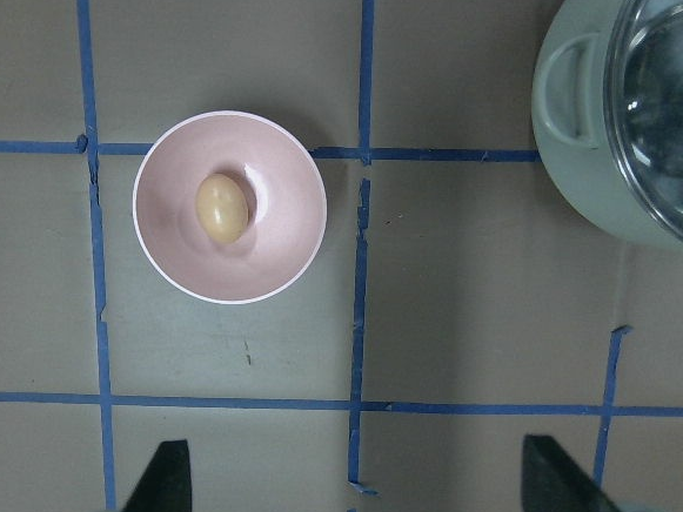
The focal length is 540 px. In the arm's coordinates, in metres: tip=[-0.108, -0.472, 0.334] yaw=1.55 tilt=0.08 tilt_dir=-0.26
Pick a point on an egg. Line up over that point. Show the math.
Egg: pixel (221, 207)
Going straight down, the gripper lands at: (330, 253)
Error right in the image ≈ -0.090 m
Error up in the image ≈ 0.046 m
Image right, in the arm's axes = (cos(yaw), sin(yaw)) = (cos(1.55), sin(1.55)) = (0.021, 1.000)
Image up, in the arm's axes = (-sin(yaw), cos(yaw)) = (-1.000, 0.021)
Move = error right × image right + error up × image up = -0.090 × (0.021, 1.000) + 0.046 × (-1.000, 0.021) = (-0.048, -0.089) m
Target = tip + move = (-0.108, -0.472) + (-0.048, -0.089) = (-0.156, -0.561) m
Length of the move = √((-0.048)² + (-0.089)²) = 0.101 m
Lined up already (within 0.02 m)? 0.101 ≥ 0.02, so no
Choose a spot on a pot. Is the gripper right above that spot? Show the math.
Pot: pixel (583, 150)
Going straight down, the gripper lands at: (330, 253)
Error right in the image ≈ 0.170 m
Error up in the image ≈ 0.089 m
Image right, in the arm's axes = (cos(yaw), sin(yaw)) = (cos(1.55), sin(1.55)) = (0.021, 1.000)
Image up, in the arm's axes = (-sin(yaw), cos(yaw)) = (-1.000, 0.021)
Move = error right × image right + error up × image up = 0.170 × (0.021, 1.000) + 0.089 × (-1.000, 0.021) = (-0.085, 0.172) m
Target = tip + move = (-0.108, -0.472) + (-0.085, 0.172) = (-0.193, -0.300) m
Length of the move = √((-0.085)² + 0.172²) = 0.192 m
Lined up (within 0.02 m)? 0.192 ≥ 0.02, so no
